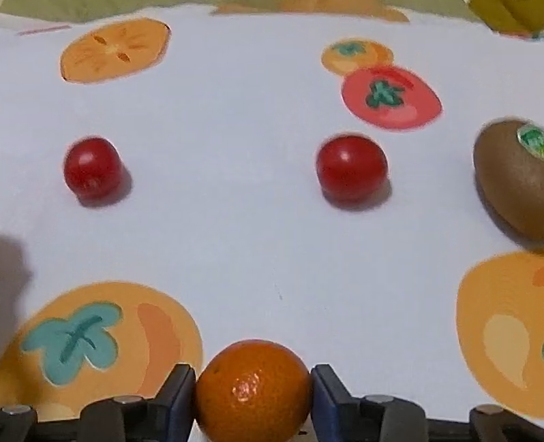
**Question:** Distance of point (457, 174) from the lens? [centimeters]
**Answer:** 25.2 centimeters from the camera.

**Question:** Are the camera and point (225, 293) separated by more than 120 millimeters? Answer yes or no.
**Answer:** Yes

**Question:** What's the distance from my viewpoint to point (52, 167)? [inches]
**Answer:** The camera is 10.6 inches from point (52, 167).

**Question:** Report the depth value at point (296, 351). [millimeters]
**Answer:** Looks like 196 millimeters.

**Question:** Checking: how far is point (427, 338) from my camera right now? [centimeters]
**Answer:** Roughly 19.7 centimeters.

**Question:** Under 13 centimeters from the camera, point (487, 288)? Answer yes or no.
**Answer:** No

